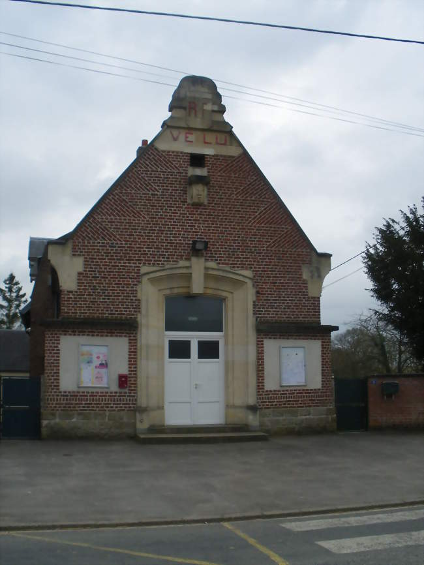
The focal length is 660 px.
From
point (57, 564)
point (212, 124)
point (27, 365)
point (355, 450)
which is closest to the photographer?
point (57, 564)

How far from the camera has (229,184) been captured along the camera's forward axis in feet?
57.3

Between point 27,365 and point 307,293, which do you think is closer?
point 307,293

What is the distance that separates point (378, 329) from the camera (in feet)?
123

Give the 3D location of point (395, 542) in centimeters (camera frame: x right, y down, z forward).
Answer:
(206, 292, 742)

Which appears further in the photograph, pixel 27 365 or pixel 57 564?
pixel 27 365

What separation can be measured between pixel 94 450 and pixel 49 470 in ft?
7.47

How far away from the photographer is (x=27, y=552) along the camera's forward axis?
6.90 metres

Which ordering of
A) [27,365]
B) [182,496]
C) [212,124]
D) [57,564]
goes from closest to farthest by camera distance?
1. [57,564]
2. [182,496]
3. [212,124]
4. [27,365]

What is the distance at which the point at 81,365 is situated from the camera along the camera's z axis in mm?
15672

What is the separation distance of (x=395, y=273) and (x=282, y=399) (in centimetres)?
966

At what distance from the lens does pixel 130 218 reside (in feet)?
54.4

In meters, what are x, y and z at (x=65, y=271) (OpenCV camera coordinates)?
(-3.53, -0.28, 15.93)

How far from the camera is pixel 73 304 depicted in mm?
15883

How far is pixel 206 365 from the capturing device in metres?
16.9

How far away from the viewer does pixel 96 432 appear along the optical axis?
15570mm

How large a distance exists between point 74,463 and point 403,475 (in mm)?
6076

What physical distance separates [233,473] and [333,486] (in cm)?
186

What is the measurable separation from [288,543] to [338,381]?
10906 mm

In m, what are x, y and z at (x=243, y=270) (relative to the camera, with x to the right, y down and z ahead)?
(0.82, -0.31, 17.14)

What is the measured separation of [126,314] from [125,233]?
2012 mm

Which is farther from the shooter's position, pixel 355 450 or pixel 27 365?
pixel 27 365

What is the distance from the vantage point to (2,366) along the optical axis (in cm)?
4766
